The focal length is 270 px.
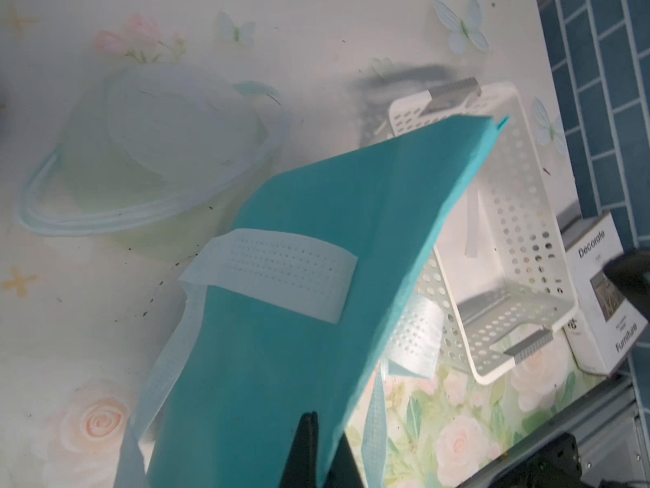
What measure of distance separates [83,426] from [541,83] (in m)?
0.811

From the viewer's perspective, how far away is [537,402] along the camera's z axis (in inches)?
17.58

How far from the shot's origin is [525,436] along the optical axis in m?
0.427

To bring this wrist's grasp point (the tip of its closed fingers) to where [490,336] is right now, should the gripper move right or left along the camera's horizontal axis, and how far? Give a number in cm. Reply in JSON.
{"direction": "right", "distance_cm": 22.1}

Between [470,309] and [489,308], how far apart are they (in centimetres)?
3.2

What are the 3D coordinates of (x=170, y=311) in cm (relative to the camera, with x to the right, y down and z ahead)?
(-15.2, 6.2, 26.2)

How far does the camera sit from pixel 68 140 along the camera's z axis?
25.0cm

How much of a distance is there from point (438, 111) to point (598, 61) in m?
0.435

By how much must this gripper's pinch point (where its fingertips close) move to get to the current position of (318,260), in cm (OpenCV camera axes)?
(-0.1, -5.0, 1.9)

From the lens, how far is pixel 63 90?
0.254m

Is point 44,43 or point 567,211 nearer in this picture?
point 44,43

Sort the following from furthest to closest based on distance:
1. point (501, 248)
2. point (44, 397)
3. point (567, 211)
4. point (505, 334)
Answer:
point (567, 211)
point (501, 248)
point (505, 334)
point (44, 397)

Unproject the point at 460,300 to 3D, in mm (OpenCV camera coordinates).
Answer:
(198, 80, 401)

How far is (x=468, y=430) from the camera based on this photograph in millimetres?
386

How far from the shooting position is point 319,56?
361 millimetres

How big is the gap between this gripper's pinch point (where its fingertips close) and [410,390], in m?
0.314

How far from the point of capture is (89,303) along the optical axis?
239 millimetres

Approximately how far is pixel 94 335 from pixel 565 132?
2.725 feet

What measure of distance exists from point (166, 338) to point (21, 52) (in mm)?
270

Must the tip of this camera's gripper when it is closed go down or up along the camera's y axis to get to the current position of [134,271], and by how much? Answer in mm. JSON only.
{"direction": "up", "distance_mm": 32}

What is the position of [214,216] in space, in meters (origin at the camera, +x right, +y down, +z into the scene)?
(-0.118, -0.026, 0.289)

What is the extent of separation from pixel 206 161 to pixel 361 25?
0.924 ft

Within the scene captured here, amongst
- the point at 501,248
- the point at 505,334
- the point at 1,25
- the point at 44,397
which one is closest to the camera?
the point at 44,397

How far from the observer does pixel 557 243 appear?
14.74 inches

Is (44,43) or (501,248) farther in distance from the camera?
(501,248)

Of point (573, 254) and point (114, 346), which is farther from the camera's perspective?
point (573, 254)

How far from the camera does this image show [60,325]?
230mm
